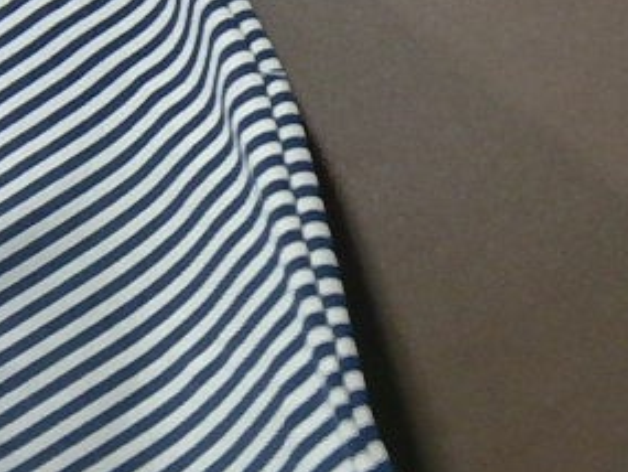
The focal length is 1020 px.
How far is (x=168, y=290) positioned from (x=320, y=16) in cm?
7.5

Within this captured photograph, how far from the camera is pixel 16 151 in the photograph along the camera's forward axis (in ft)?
0.842

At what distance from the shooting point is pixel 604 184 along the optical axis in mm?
231

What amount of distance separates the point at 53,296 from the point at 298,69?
0.080 metres

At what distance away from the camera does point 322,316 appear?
21.7cm

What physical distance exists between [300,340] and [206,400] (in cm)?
2.9

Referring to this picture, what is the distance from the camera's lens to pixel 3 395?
24.9 centimetres

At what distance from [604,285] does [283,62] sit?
0.306 ft

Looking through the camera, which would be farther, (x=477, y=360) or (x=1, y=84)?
(x=1, y=84)

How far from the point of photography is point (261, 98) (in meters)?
0.238

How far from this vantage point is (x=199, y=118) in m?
0.246

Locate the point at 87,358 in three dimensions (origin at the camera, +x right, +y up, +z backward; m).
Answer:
(-0.053, -0.028, -0.247)

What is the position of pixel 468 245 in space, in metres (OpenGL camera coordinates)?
(0.036, -0.002, -0.236)

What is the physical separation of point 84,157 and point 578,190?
0.119 m

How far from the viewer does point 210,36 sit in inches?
9.68

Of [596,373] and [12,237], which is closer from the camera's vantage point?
[596,373]

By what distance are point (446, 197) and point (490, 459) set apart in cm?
6.0

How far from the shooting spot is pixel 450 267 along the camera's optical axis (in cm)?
23.6

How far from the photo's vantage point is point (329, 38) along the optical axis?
24.7 centimetres

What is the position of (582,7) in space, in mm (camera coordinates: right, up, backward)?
(64, 54, -235)
